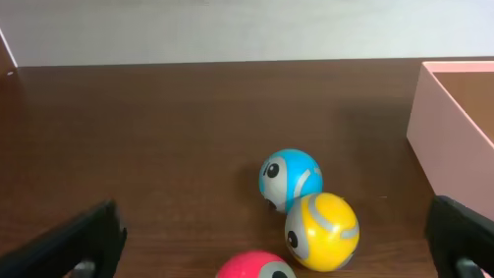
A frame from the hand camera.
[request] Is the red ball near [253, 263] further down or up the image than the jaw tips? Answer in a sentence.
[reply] In the image, the red ball near [253, 263] appears further down.
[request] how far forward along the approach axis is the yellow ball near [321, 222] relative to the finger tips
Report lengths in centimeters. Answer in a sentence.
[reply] The forward distance from the fingertips along the gripper's axis to the yellow ball near [321, 222] is 9.9 centimeters.
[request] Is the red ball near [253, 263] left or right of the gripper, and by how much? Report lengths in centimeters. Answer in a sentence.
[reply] Lining my fingers up with the red ball near [253, 263] takes a sideways move of 1.5 centimeters left.
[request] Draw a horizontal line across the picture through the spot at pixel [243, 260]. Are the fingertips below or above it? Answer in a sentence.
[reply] The fingertips appear above the spot at pixel [243, 260] in the picture.
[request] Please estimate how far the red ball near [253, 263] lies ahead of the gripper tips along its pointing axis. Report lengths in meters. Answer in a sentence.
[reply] The forward offset of the red ball near [253, 263] from the gripper's fingertips along the gripper's axis is 0.066 meters.
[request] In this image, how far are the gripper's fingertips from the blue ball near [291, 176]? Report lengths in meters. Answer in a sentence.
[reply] The gap between the jaw tips and the blue ball near [291, 176] is about 0.184 meters.
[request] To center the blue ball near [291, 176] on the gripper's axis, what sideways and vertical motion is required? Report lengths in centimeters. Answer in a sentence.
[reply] To center the blue ball near [291, 176] on the tool axis, the gripper moves 1.2 centimeters right and 10.7 centimeters down.
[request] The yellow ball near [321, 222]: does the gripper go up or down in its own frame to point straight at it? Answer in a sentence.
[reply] For pointing at the yellow ball near [321, 222], the required vertical shift in the end effector's frame is down.
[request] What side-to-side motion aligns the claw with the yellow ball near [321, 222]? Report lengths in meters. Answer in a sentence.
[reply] The TCP must translate sideways to align with the yellow ball near [321, 222], by 0.032 meters right.
